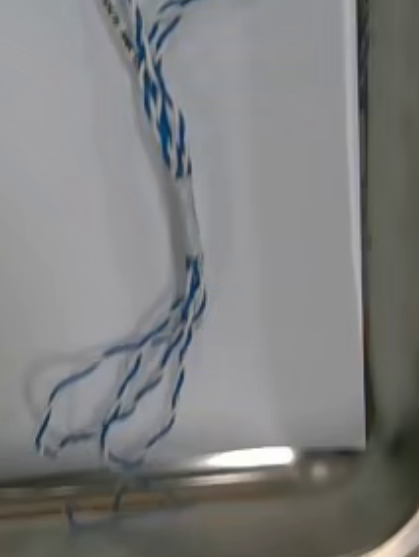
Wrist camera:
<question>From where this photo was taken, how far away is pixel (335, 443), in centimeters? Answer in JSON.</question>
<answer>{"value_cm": 22.3}</answer>
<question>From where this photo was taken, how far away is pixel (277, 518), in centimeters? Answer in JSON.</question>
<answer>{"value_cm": 21.8}</answer>
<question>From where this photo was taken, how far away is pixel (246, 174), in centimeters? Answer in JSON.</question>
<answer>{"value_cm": 19.2}</answer>
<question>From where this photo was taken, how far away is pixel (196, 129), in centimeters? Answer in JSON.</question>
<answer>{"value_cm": 18.6}</answer>
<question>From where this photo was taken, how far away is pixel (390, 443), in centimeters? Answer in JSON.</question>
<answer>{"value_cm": 21.5}</answer>
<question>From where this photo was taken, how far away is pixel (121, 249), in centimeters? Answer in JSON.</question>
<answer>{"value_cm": 19.5}</answer>
